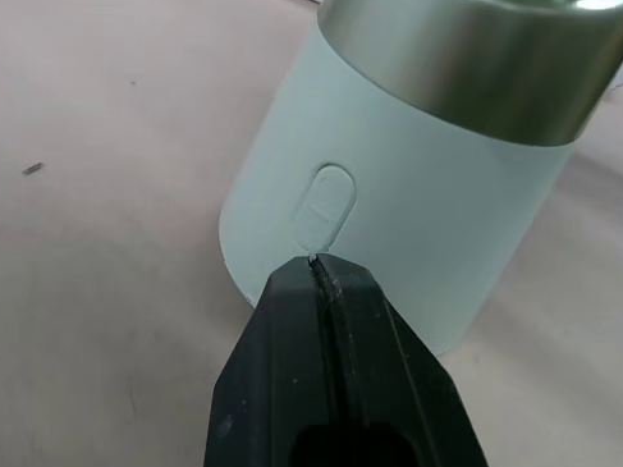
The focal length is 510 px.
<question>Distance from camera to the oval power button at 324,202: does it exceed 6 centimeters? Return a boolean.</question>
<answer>True</answer>
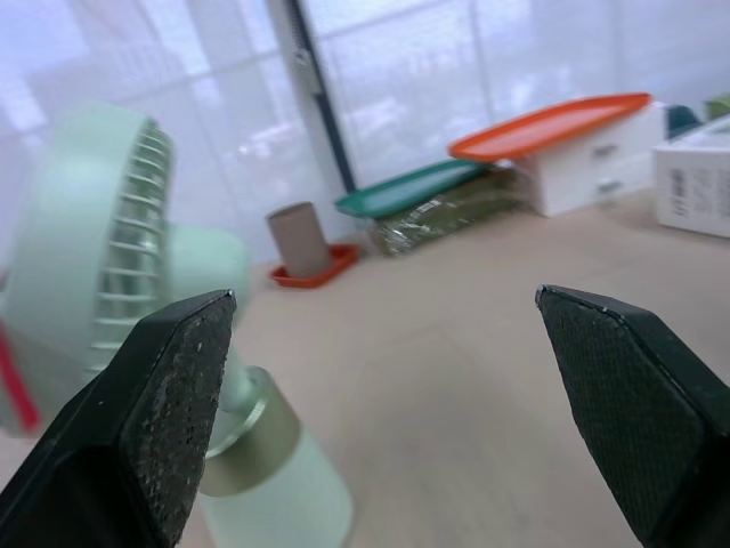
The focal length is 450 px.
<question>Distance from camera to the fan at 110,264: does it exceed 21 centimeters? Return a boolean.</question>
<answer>False</answer>
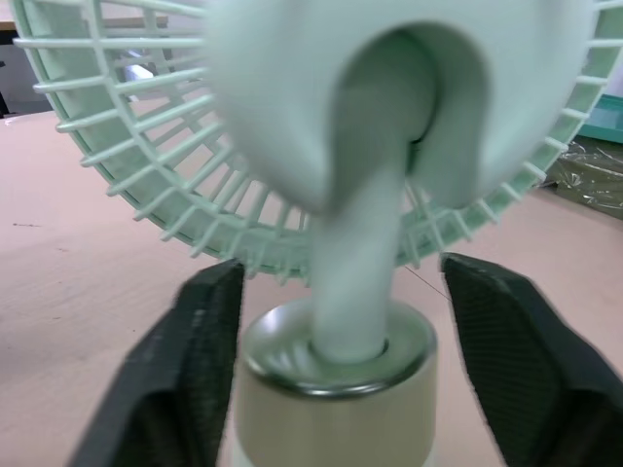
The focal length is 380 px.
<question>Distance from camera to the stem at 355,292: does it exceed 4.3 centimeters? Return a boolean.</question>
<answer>True</answer>
